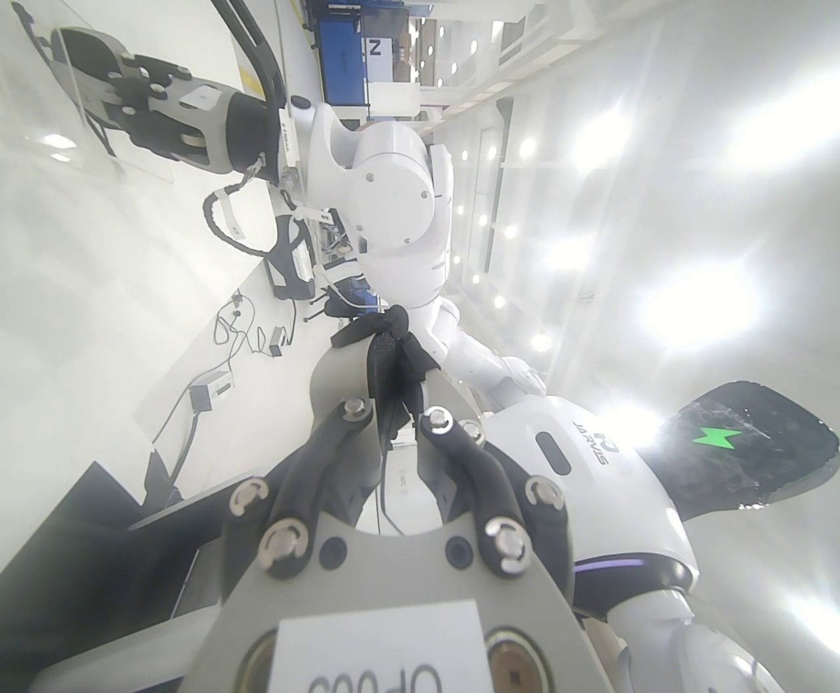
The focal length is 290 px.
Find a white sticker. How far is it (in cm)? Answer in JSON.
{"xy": [430, 648], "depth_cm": 4.7}
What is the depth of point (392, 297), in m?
0.34
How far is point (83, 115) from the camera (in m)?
0.24
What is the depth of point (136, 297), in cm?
29.0
